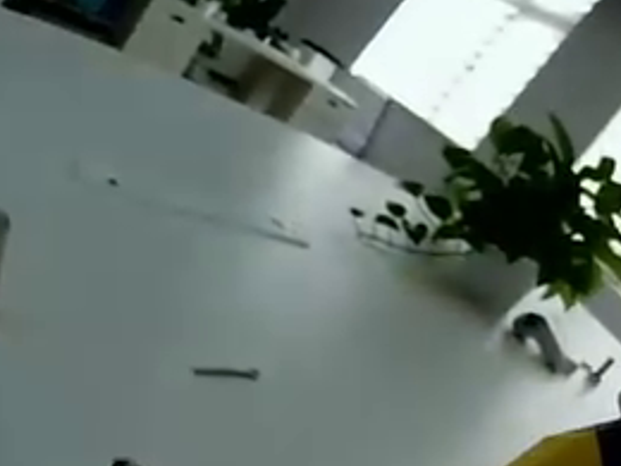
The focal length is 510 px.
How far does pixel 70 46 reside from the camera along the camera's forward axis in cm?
79.1

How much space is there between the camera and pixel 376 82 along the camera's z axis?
4170mm

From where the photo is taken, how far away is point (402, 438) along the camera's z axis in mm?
380

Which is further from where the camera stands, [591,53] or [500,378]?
[591,53]

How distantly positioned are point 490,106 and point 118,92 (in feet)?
9.79

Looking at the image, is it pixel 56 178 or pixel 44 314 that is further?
pixel 56 178

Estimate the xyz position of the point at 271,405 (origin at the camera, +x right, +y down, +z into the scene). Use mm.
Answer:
(-30, 116, 333)

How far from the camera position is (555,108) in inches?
106.70

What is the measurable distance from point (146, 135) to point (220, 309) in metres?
0.34

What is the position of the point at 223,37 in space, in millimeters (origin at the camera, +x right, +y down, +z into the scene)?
(-872, -1824, 4444)

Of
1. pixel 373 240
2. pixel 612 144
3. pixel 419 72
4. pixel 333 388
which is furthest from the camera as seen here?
pixel 419 72

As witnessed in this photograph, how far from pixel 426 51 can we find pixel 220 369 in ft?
12.98

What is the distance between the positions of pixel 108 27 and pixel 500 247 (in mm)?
4673

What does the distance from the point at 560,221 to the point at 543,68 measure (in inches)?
98.58

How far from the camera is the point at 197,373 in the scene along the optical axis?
0.32 m

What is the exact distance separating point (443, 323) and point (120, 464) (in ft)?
1.90

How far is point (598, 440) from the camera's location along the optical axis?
110mm

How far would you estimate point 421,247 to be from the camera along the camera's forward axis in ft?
3.16

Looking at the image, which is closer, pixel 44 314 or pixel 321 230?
pixel 44 314

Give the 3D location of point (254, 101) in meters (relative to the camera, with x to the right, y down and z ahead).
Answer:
(-0.455, -1.007, 3.795)

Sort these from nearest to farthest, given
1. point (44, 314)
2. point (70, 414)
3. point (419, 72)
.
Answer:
point (70, 414), point (44, 314), point (419, 72)

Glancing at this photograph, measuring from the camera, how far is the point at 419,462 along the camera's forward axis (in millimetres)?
363

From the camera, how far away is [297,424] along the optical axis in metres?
0.33
